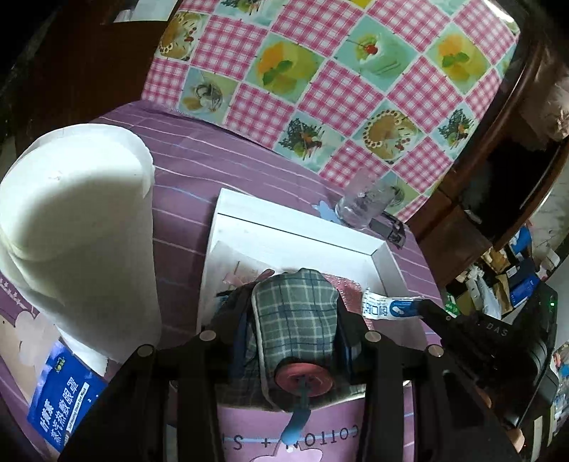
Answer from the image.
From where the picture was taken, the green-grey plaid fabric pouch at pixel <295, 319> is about 3.7 inches away.
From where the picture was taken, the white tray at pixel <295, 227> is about 11.6 inches away.
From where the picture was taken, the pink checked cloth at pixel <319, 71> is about 12.2 inches away.
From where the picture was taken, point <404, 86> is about 11.4 inches away.
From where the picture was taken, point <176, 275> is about 7.3 inches away.
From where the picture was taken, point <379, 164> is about 17.5 inches away.
